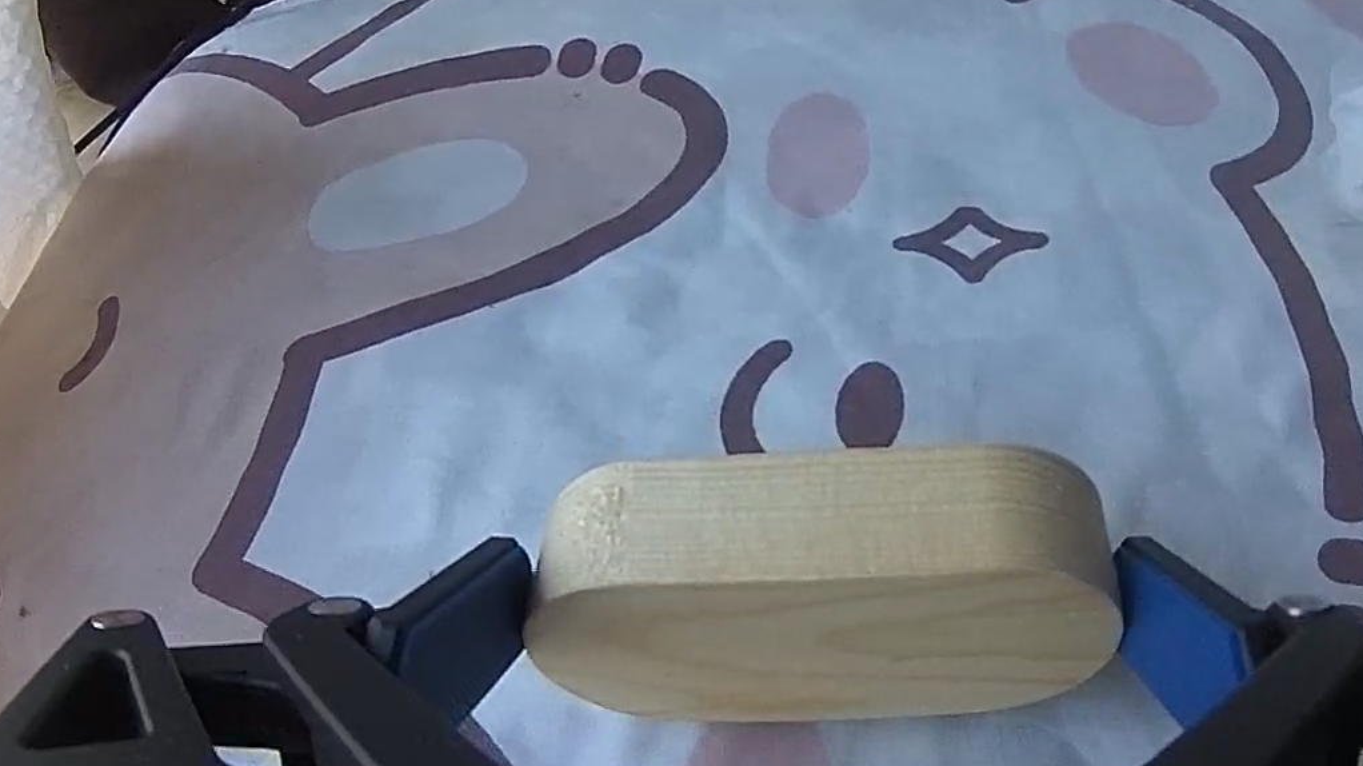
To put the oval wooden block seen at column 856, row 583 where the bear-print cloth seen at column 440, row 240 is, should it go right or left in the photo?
left
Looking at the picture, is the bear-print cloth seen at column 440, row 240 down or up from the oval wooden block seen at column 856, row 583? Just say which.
up
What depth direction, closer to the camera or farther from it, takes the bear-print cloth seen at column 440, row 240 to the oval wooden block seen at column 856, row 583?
closer
